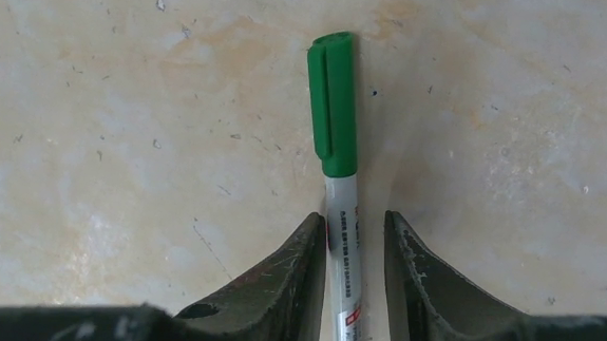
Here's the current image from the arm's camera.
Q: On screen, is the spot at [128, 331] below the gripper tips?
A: Yes.
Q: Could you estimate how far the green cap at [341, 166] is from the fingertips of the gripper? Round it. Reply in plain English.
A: The green cap at [341, 166] lies roughly 2 centimeters from the fingertips.
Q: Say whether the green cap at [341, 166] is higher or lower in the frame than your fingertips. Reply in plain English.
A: In the frame, the green cap at [341, 166] appears higher than the fingertips.
